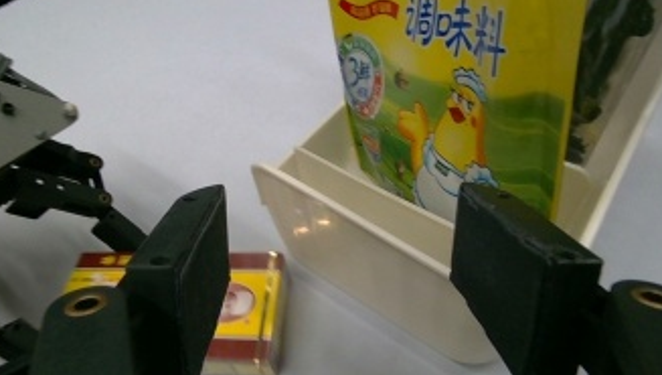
Input: Check whether the distance from the camera to the spot at pixel 237,134 is below 600 millimetres.
Output: yes
Input: How far back from the lens is the cream bin near 363,236? Roughly is fine. Write numbers in words.
Output: one hundred sixty-four millimetres
Input: Estimate depth: the yellow seasoning pouch near 464,63. Roughly is fine. Write numbers in words.
Output: one hundred fifty-five millimetres
